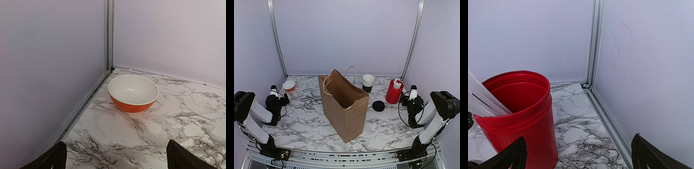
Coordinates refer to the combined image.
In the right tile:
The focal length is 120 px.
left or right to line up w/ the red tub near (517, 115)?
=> From what I can see, left.
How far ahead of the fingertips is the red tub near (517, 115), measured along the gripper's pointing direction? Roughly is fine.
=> Close to 1 cm.
